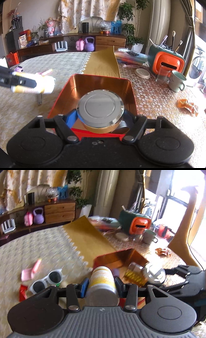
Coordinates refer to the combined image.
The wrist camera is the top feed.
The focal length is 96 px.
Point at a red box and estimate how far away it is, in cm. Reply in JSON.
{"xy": [101, 82], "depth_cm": 30.3}
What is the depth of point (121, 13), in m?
1.216
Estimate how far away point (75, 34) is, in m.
1.521
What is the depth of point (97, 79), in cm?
29.7
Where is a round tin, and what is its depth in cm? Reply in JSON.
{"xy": [100, 107], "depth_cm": 12.8}
